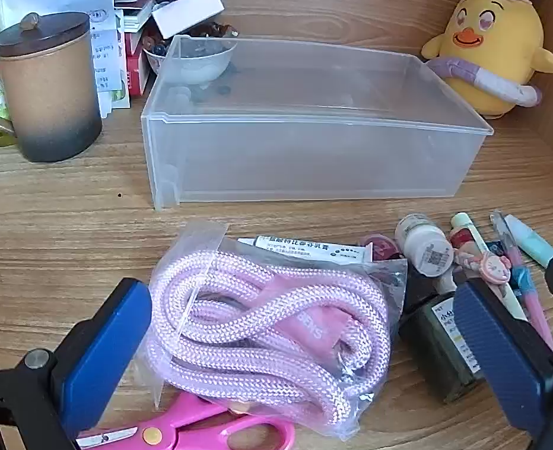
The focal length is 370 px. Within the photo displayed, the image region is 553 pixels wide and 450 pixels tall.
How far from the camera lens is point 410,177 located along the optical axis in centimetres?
27.2

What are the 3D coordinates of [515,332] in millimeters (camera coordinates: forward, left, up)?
(73, -57, -28)

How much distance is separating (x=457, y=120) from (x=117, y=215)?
0.29 metres

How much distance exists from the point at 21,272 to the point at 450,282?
273mm

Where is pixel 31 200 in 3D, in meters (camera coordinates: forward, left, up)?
(0.245, 0.198, 0.013)

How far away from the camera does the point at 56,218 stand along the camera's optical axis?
23.7cm

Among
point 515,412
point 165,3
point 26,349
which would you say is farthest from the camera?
point 165,3

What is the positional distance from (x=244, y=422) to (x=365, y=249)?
12.5cm

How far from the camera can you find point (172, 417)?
15.0cm

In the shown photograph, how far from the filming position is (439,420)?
0.16 m

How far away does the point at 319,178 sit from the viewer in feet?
0.85

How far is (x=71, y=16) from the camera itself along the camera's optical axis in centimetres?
23.6

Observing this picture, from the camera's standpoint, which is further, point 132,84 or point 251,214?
point 132,84

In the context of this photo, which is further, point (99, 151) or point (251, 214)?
point (99, 151)

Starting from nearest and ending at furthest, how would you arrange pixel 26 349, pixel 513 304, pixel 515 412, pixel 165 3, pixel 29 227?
pixel 515 412, pixel 26 349, pixel 513 304, pixel 29 227, pixel 165 3

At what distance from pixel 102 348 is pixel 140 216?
0.601ft

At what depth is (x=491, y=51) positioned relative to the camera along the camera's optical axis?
1.113 feet

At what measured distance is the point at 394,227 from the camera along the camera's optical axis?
26.7 centimetres

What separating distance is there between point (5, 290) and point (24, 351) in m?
0.05

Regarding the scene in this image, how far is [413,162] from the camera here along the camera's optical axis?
0.851ft

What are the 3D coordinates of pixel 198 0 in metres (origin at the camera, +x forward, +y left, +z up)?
(0.318, 0.085, 0.227)

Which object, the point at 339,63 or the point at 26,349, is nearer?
the point at 26,349

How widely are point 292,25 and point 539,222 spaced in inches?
14.77
